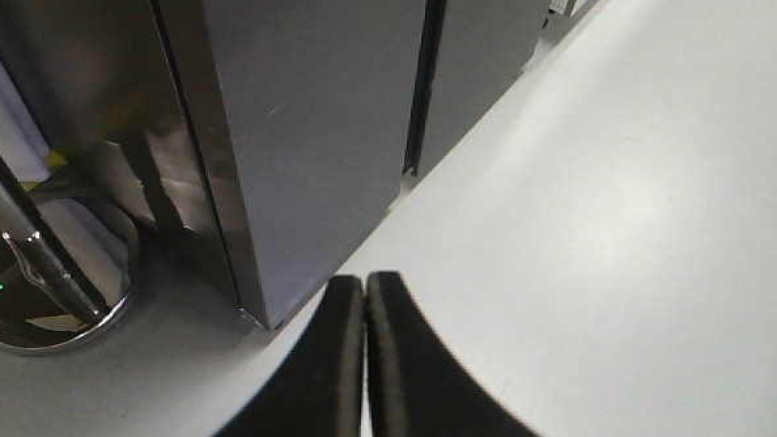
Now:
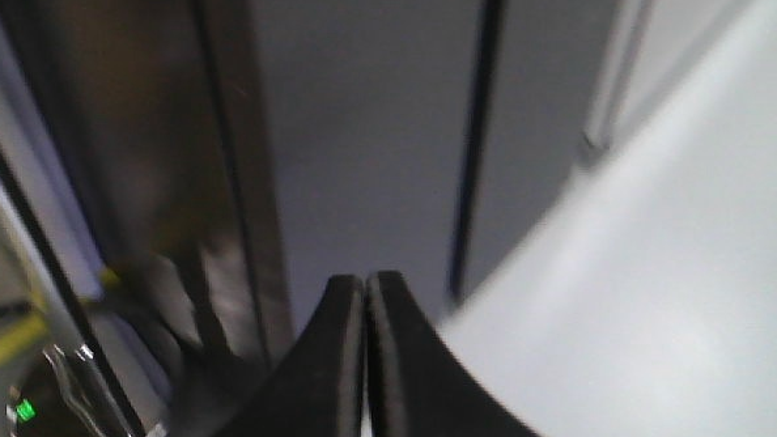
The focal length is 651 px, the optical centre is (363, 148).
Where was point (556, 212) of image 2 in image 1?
[517, 85]
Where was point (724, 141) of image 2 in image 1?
[689, 10]
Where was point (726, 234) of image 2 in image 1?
[683, 105]
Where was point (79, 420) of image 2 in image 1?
[39, 298]
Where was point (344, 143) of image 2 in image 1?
[291, 17]
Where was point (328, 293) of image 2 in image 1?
on the gripper
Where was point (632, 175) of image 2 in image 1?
[595, 47]
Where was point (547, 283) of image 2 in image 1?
[505, 156]
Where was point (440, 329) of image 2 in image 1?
[399, 202]
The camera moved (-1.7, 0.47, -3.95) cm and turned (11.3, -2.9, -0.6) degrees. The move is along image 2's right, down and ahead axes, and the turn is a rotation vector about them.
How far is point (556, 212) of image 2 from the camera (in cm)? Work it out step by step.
Same point in image 1: (517, 85)
Lens distortion: small
With the camera's turn undone = (517, 85) rotated by (-11.3, 2.9, 0.6) degrees = (552, 216)
Shift in x = 552 - 556 = -4 px, too small to triangulate
Estimated depth: about 153.2 cm
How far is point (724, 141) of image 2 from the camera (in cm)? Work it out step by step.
Same point in image 1: (689, 10)
Lens distortion: small
With the camera's turn undone = (689, 10) rotated by (-11.3, 2.9, 0.6) degrees = (725, 142)
Shift in x = 725 - 724 = 1 px, too small to triangulate
Estimated depth: about 178.2 cm
